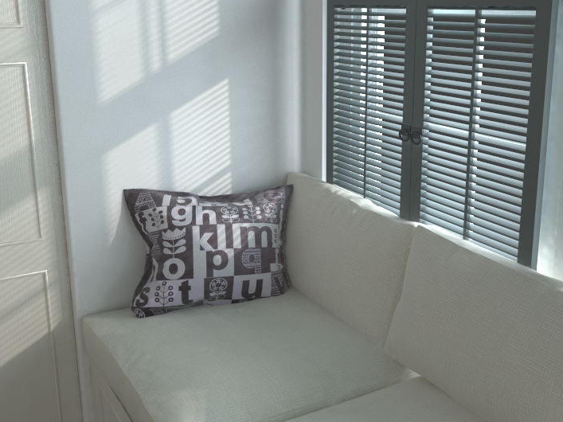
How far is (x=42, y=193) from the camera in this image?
6.78ft

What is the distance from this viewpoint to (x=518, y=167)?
60.2 inches

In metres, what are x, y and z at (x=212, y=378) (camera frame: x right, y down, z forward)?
(-0.16, 0.40, 1.72)

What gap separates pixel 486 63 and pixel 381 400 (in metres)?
0.81

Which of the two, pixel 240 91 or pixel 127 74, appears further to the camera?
pixel 240 91

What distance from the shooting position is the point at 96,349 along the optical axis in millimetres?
2048

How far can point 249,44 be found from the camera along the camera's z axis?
87.2 inches

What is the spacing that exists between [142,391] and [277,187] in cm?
82

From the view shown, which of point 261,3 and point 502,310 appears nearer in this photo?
point 502,310

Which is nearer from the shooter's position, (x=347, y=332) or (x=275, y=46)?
(x=347, y=332)

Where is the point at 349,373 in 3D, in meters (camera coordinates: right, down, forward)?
(0.17, 0.41, 1.77)

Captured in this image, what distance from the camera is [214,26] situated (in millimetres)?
2145

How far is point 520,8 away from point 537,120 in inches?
9.5

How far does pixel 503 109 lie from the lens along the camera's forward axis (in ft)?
5.07

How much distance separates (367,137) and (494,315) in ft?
2.37

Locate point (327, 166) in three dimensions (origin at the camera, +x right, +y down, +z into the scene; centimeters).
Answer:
(15, -14, 225)

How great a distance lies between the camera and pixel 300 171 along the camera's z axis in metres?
2.42

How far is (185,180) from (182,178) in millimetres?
12

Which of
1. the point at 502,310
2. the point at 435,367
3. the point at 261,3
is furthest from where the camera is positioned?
the point at 261,3

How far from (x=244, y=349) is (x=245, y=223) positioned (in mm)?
444

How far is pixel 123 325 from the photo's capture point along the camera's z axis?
6.74 ft

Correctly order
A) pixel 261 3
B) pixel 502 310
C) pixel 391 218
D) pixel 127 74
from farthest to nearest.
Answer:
pixel 261 3
pixel 127 74
pixel 391 218
pixel 502 310

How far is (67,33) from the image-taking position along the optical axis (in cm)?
195
